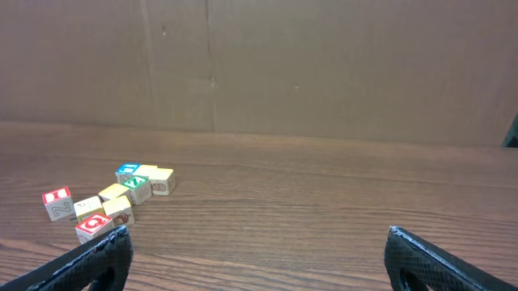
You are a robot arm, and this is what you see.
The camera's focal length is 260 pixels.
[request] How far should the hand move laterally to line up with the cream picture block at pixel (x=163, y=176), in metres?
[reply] 0.149 metres to the left
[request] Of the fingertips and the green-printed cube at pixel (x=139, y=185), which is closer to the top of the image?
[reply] the green-printed cube at pixel (x=139, y=185)
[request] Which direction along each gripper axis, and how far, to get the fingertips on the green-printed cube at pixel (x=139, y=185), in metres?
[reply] 0.177 metres to the left / 0.148 metres down / 0.258 metres forward
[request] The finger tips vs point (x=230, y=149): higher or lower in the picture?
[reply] lower
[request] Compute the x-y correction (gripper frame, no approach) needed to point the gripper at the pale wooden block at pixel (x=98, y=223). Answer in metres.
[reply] 0.194 metres to the left / 0.148 metres down
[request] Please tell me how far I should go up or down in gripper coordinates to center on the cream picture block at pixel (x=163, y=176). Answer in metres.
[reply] 0.147 metres down
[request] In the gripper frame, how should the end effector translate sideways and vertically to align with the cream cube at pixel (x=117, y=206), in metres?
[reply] 0.186 metres to the left / 0.148 metres down
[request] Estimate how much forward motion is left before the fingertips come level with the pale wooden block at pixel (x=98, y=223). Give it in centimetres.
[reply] 17.5 centimetres
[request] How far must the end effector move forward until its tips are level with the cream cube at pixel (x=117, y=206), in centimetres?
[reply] 20.8 centimetres
